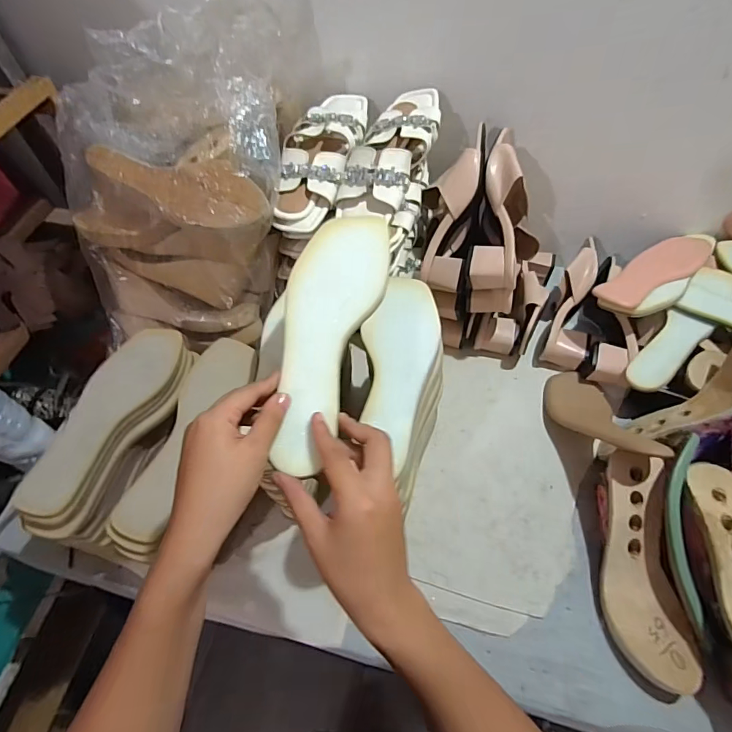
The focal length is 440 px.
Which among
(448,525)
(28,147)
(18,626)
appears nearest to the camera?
(448,525)

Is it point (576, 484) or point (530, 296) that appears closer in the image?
point (576, 484)

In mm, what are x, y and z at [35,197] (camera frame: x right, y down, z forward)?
(-671, -342, 897)

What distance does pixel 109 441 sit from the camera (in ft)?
1.600

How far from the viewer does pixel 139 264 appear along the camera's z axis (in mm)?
571

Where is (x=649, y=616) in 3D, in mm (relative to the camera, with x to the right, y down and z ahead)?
(317, 281, 496)

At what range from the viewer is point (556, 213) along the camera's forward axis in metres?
0.755

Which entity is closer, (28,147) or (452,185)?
(452,185)

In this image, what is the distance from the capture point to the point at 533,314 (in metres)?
0.660

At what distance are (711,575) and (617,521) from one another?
94 millimetres

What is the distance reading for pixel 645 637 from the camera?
48.4 centimetres

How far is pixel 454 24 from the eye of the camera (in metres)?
0.594

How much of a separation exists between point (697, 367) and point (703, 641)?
12.91 inches

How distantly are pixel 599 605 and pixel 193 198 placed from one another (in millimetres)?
670

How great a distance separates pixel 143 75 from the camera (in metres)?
0.550

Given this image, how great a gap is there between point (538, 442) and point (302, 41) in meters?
0.656

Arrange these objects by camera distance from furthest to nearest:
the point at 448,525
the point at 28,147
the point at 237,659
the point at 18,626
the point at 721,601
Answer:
the point at 237,659 > the point at 28,147 > the point at 18,626 > the point at 448,525 > the point at 721,601

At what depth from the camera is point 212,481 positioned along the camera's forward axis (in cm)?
27.9

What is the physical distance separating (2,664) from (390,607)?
0.712 metres

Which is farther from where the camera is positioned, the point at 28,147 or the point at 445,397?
the point at 28,147

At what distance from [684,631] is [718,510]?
13.7 cm

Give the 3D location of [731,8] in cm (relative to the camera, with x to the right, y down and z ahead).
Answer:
(41.2, -40.3, 49.8)

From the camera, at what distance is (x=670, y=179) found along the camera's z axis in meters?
0.661
